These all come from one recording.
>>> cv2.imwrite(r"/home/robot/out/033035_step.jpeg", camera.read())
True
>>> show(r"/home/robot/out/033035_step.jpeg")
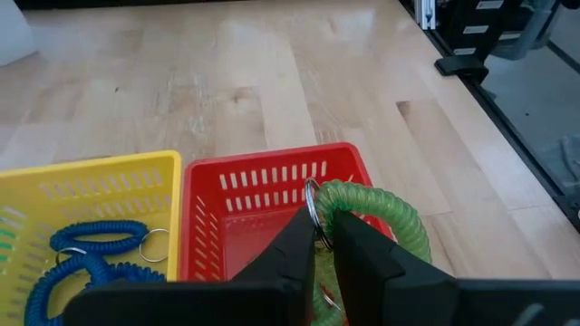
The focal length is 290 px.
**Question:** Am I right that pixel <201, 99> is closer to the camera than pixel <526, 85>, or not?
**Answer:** yes

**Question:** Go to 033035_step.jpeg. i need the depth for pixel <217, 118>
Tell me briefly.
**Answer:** From the lens, pixel <217, 118> is about 0.292m away.

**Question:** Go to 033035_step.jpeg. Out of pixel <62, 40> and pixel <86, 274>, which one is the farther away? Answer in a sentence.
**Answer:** Of pixel <62, 40> and pixel <86, 274>, the one sitting further away is pixel <62, 40>.

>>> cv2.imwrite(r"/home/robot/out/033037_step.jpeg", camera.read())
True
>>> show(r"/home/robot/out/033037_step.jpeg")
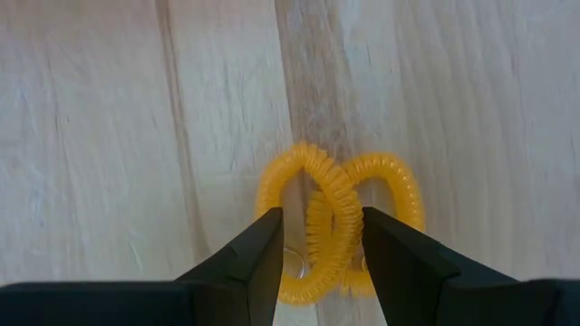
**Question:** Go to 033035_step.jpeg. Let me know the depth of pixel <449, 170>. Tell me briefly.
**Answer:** Pixel <449, 170> appears at a camera distance of 0.260m.

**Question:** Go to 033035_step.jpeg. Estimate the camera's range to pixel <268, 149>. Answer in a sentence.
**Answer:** The distance between the camera and pixel <268, 149> comes out to 0.269m.

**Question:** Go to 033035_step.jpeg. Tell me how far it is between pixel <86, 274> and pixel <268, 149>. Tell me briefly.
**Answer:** Measured in 3D, the distance from pixel <86, 274> to pixel <268, 149> is 0.164m.

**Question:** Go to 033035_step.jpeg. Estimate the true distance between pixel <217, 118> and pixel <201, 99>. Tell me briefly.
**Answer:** Measured in 3D, the distance from pixel <217, 118> to pixel <201, 99> is 0.034m.

